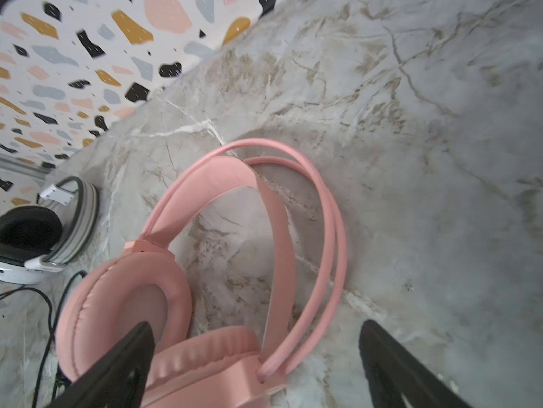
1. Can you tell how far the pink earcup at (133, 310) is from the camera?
around 0.175 m
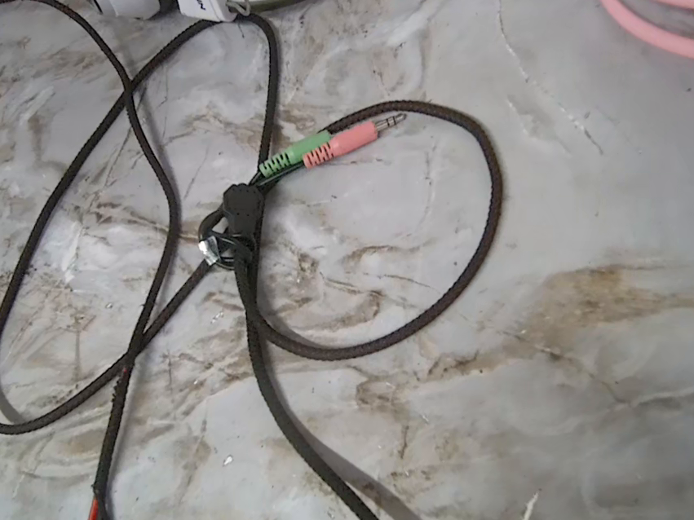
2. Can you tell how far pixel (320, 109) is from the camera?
around 0.271 m
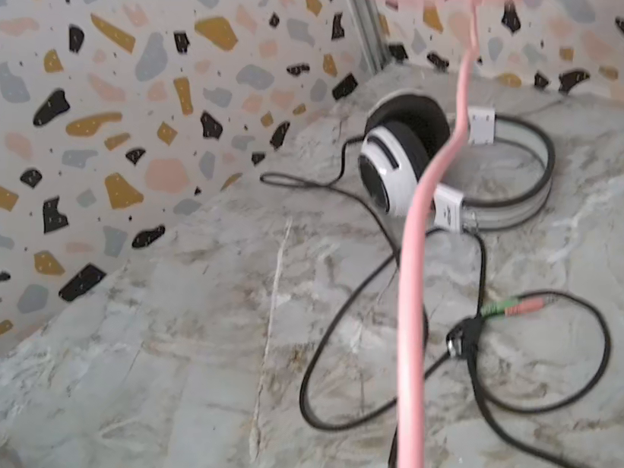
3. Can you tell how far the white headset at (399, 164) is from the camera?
around 0.508 m
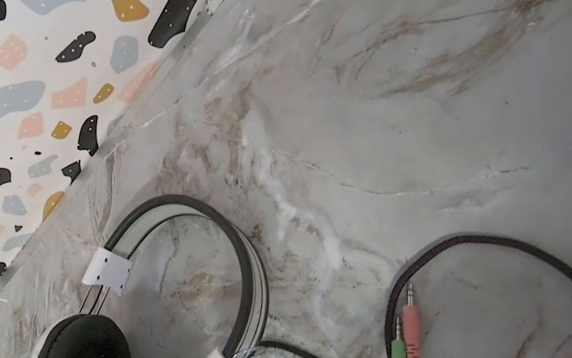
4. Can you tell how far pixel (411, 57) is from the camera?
around 0.335 m
